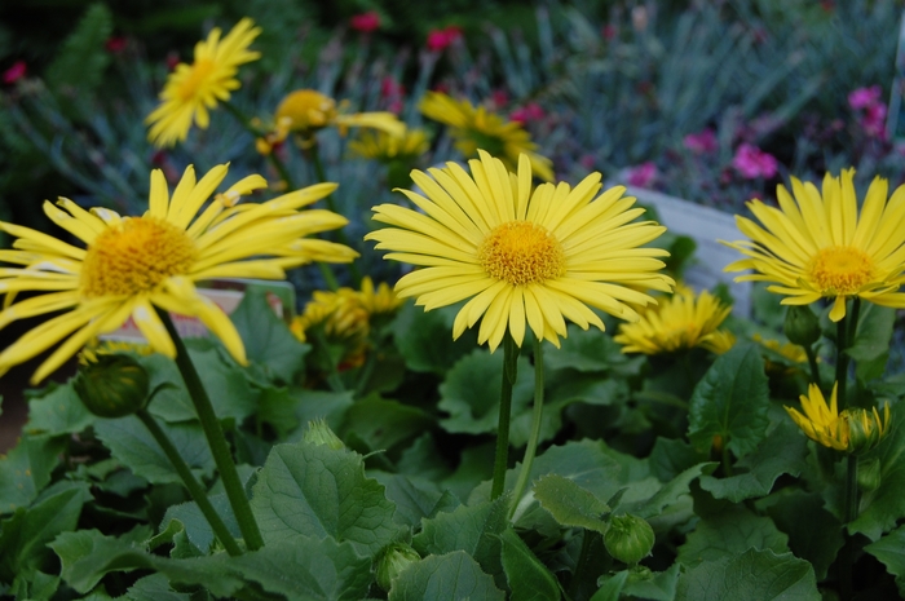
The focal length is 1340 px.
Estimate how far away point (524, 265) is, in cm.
27.9
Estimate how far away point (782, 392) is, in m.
0.365
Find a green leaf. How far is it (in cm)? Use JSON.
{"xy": [321, 498], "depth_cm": 27.6}
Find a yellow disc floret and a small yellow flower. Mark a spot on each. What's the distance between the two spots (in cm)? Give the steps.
Yellow disc floret: pixel (136, 257), depth ≈ 23.5 cm
Small yellow flower: pixel (485, 133), depth ≈ 43.9 cm
Gap across the image ≈ 8.1 cm
Depth gap = 43.9 - 23.5 = 20.4 cm
Total distance = √(gap across the image² + depth gap²) = √(8.1² + 20.4²) = 21.9 cm
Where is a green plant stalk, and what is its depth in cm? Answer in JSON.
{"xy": [216, 441], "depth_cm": 24.1}
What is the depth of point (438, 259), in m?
0.278
